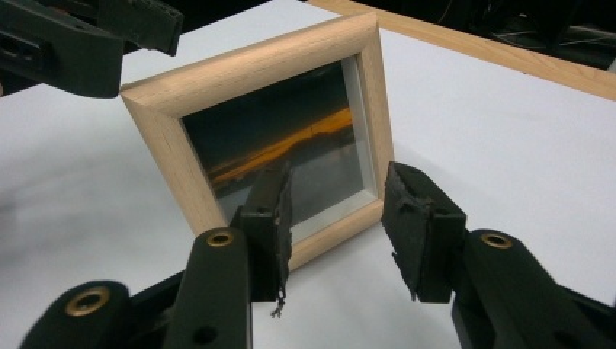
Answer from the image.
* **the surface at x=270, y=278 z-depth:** 79 mm.
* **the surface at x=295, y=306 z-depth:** 178 mm.
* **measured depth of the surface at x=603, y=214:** 203 mm.
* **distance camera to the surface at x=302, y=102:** 164 mm.
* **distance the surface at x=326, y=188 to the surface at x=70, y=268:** 176 mm.
